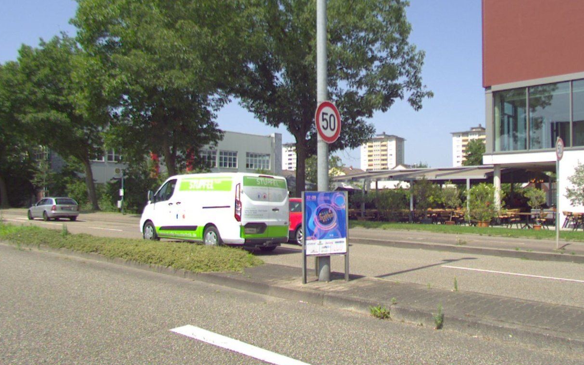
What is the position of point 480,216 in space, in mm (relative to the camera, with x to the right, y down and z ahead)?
(8535, 1474, 21072)

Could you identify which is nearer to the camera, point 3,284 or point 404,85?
point 3,284

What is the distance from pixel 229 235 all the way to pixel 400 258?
14.2 ft

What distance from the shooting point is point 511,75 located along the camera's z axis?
23886 mm

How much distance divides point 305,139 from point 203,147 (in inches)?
327

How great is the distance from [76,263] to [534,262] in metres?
10.6

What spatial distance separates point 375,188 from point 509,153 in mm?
7089

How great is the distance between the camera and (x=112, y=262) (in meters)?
9.96

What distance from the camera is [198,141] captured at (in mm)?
33760

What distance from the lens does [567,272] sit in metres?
9.43

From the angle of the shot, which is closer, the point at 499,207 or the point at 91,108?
the point at 499,207

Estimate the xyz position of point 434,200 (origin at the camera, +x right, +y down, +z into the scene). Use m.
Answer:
(6.96, 0.84, 22.94)

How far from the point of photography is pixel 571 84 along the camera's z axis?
71.6 feet

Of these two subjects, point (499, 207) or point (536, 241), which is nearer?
point (536, 241)

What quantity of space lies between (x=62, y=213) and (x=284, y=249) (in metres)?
22.1

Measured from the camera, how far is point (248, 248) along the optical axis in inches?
419

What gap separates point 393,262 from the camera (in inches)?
430

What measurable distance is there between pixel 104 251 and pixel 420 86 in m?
16.3

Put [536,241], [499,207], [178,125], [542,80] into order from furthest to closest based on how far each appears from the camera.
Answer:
[178,125], [542,80], [499,207], [536,241]

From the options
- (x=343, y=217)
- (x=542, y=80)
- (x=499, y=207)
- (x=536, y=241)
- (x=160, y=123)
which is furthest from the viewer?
(x=160, y=123)

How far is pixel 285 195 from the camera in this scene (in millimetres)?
10644

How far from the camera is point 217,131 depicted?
34.8 m

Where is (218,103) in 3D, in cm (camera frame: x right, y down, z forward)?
(-412, -436, 2759)
